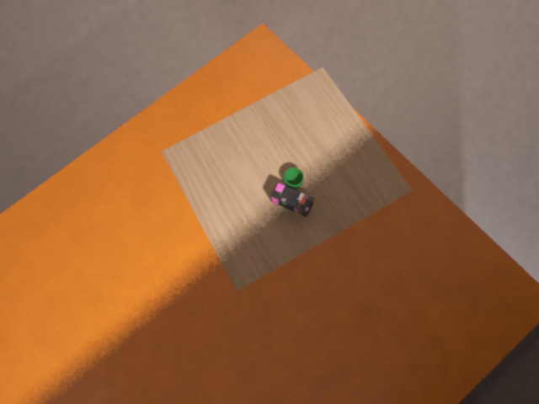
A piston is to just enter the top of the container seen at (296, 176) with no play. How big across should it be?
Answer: approximately 0.038 m
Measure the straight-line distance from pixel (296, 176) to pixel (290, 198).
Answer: approximately 0.072 m
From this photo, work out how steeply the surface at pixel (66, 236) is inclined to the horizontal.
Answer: approximately 0 degrees
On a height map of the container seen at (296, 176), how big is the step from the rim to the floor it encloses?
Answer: approximately 0.020 m
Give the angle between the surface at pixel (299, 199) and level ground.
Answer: approximately 0 degrees
